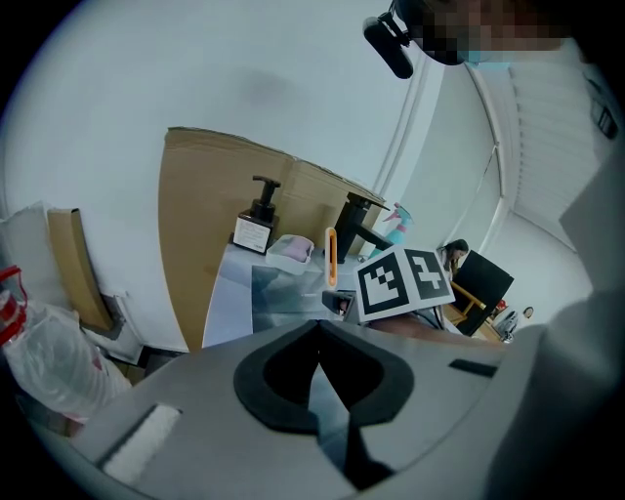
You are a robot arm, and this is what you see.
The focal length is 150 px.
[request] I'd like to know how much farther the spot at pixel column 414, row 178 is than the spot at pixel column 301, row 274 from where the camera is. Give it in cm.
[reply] 40.1 centimetres
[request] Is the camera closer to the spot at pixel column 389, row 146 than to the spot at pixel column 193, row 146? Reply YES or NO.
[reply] NO
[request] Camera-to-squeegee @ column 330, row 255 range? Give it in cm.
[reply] 31.6 centimetres
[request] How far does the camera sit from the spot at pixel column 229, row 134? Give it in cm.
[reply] 24.0 centimetres
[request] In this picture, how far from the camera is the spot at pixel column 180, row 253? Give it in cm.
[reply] 31.1 centimetres
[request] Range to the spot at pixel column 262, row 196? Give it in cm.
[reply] 25.3 centimetres
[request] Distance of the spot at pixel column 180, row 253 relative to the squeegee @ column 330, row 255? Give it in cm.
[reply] 38.9 centimetres
